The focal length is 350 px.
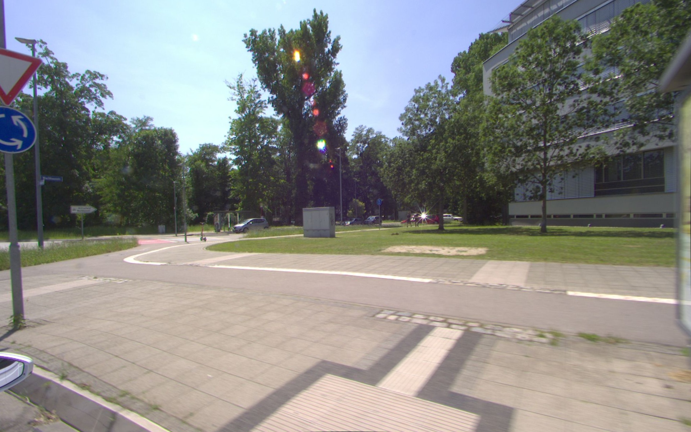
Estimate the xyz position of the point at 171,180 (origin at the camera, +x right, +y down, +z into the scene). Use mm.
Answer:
(-21327, -4976, 43082)

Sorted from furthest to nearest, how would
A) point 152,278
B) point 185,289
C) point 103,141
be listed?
1. point 103,141
2. point 152,278
3. point 185,289

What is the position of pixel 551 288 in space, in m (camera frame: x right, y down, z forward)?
(3.31, 1.01, 5.68)

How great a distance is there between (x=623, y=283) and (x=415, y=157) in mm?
25762

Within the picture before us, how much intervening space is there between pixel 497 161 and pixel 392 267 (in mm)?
13313

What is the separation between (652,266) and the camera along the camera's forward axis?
724 cm

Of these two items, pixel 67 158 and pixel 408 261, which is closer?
pixel 408 261

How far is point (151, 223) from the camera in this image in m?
46.1

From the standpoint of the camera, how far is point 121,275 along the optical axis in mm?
8353

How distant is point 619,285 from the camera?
18.6ft

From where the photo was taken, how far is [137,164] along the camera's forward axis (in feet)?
133

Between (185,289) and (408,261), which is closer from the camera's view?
(185,289)

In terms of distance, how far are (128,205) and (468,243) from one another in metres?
45.4

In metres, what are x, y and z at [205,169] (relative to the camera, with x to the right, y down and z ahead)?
(-23.08, -8.46, 58.00)

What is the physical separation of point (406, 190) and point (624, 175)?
48.5ft

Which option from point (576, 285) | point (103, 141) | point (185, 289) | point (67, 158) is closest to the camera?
point (576, 285)

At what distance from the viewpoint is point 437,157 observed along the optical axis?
23294 millimetres

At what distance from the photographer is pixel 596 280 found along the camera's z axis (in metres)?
6.17

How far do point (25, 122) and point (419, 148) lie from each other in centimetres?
2429

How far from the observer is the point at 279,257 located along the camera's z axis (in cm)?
1046

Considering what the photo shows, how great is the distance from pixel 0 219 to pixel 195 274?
44363 millimetres

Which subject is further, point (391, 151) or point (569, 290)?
point (391, 151)

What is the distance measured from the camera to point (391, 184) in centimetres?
2895
